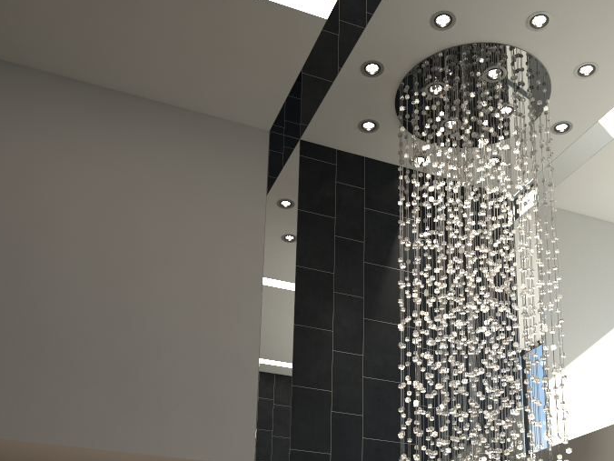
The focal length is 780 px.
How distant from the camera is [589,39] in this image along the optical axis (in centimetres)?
658

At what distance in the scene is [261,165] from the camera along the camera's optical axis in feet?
24.5

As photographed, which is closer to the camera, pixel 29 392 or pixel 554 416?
pixel 29 392

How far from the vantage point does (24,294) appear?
6126 millimetres

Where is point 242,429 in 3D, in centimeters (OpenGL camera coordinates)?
(-53, -157, -621)

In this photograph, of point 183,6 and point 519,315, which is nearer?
point 183,6

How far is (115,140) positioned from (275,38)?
157 centimetres

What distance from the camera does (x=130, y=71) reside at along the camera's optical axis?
23.2 ft

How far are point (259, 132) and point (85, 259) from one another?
6.83 feet

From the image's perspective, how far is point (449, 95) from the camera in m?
7.17

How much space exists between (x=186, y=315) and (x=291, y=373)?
3.25 ft

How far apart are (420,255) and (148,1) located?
3.15 meters

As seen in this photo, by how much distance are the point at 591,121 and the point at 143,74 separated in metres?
3.89

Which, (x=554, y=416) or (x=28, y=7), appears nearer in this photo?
(x=28, y=7)

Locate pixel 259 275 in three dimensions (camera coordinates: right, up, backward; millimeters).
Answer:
(-413, -382, -6930)

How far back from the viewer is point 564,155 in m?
7.83

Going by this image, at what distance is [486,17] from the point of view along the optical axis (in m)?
6.44

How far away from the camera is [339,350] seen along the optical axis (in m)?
6.86

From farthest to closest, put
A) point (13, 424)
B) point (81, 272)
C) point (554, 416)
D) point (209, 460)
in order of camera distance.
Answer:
point (554, 416) → point (81, 272) → point (209, 460) → point (13, 424)

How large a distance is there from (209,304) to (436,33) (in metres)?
2.73

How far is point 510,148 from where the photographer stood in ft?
24.6

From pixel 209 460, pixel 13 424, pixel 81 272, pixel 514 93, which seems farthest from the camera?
pixel 514 93

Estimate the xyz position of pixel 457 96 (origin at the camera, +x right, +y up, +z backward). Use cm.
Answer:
(118, 100, -663)
